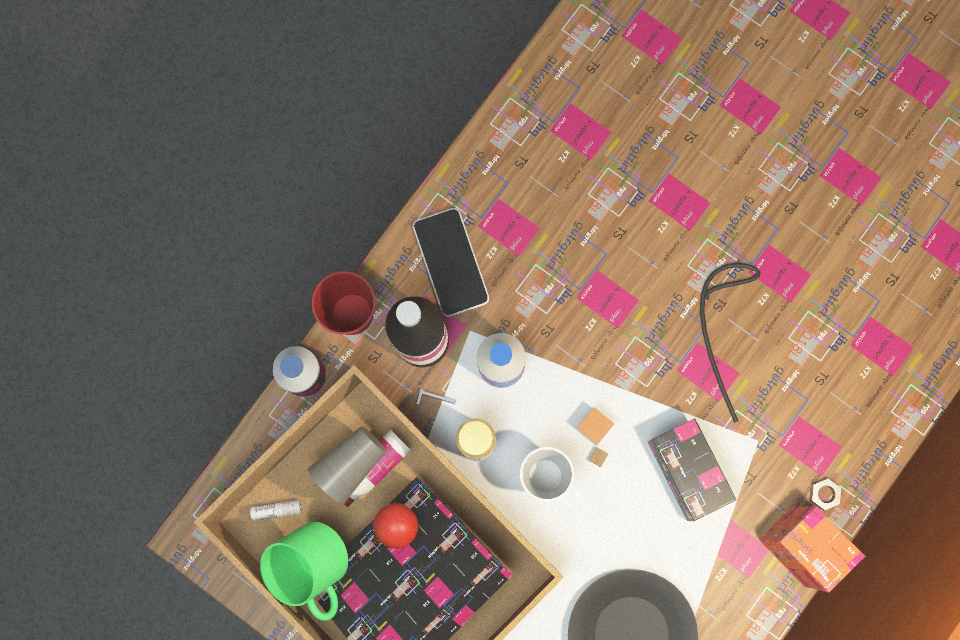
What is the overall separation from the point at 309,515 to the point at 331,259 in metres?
1.070

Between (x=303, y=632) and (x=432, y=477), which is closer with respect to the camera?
(x=303, y=632)

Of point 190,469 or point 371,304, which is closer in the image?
point 371,304

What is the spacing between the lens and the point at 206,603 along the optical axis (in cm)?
297.7

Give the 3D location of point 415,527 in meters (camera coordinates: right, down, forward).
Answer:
(-0.086, 0.276, 1.952)

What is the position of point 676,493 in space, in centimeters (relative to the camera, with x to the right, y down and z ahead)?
(27.3, 24.1, 203.5)

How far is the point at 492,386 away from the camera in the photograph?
2098 mm

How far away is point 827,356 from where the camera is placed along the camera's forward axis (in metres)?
2.095

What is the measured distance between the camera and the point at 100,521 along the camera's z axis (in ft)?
9.854

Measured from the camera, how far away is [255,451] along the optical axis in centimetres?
209.4

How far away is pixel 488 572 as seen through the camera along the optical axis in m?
1.924

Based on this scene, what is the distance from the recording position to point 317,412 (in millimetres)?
2002

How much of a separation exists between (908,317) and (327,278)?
0.830 meters

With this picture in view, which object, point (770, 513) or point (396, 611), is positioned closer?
point (396, 611)

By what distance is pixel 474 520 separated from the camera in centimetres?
207.1

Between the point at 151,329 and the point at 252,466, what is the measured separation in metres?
1.161

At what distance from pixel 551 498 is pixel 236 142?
1424mm
